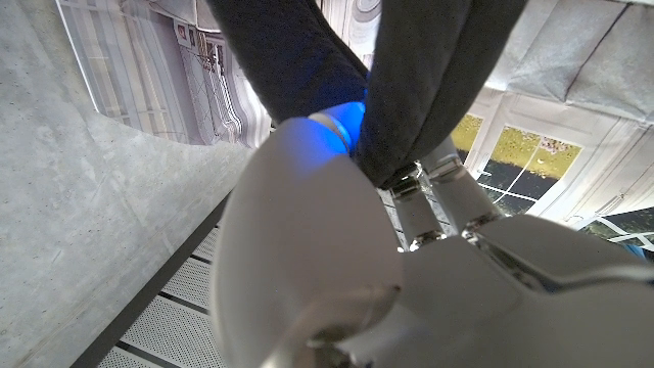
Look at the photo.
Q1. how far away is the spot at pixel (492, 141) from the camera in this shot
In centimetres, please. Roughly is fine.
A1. 49 centimetres

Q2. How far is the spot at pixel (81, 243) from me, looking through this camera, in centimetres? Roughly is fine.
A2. 76 centimetres

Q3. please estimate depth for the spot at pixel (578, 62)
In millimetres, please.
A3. 421 millimetres

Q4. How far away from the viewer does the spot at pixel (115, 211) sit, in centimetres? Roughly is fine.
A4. 84 centimetres

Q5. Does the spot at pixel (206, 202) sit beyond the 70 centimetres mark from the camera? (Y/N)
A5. Y

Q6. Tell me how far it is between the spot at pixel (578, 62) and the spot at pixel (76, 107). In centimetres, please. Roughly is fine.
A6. 122 centimetres

